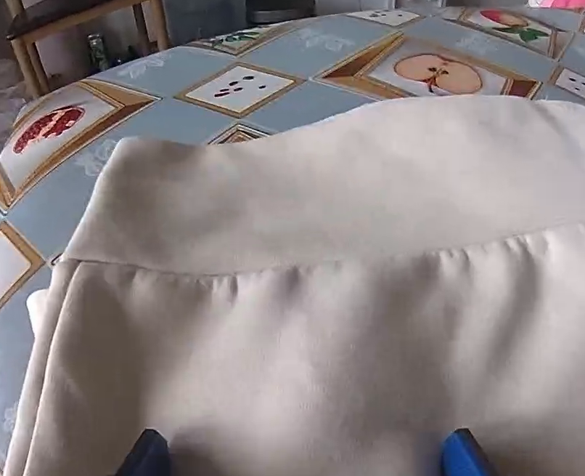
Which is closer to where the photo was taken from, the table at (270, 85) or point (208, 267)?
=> Point (208, 267)
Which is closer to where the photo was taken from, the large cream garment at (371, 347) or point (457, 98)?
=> The large cream garment at (371, 347)
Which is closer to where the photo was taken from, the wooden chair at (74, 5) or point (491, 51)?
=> Point (491, 51)
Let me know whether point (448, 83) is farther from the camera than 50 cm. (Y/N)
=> N
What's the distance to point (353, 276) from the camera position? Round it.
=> 14 cm
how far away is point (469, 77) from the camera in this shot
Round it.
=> 30 cm
